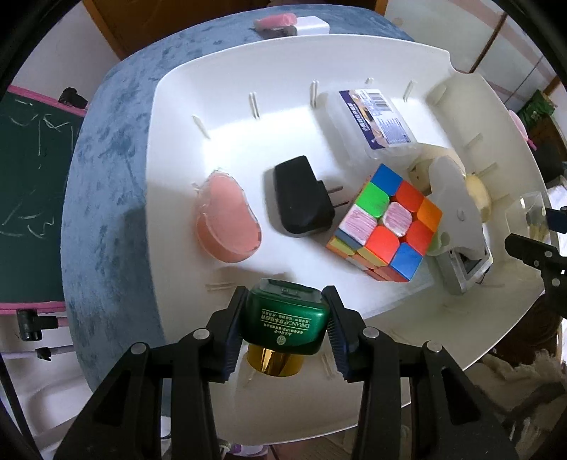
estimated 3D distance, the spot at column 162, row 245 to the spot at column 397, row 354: 11.0 centimeters
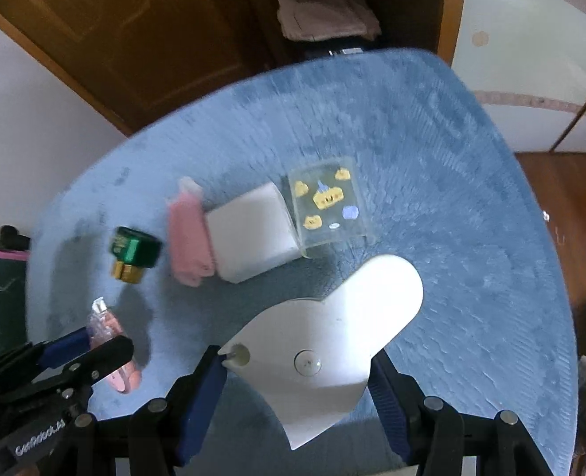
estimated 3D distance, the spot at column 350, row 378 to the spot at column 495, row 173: 20.8 centimeters
